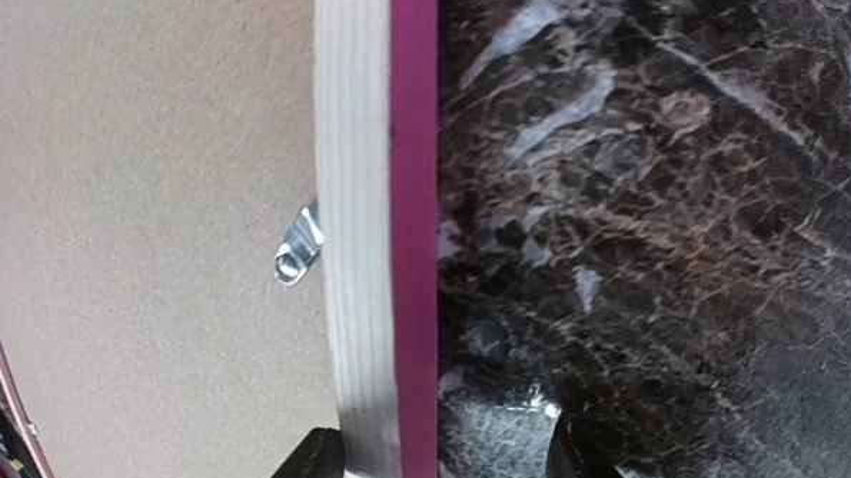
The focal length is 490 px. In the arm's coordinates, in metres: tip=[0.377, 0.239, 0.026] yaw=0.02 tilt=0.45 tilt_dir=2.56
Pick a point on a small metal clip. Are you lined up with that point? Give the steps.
Small metal clip: pixel (303, 241)
Spot straight below the gripper: (466, 420)
Offset right in the picture ≈ -0.039 m
Offset up in the picture ≈ 0.040 m
Picture right, in the arm's axes = (cos(yaw), sin(yaw)) = (cos(0.02), sin(0.02)) = (1.000, 0.020)
Picture up, in the arm's axes = (-sin(yaw), cos(yaw)) = (-0.020, 1.000)
Move = offset right * picture right + offset up * picture up = -0.039 * (1.000, 0.020) + 0.040 * (-0.020, 1.000) = (-0.040, 0.039) m
New position = tip + move = (0.377, 0.239) + (-0.040, 0.039) = (0.337, 0.278) m
Distance to move = sqrt((-0.040)^2 + 0.039^2) = 0.056 m
Lined up (within 0.02 m)? 0.056 >= 0.02, so no
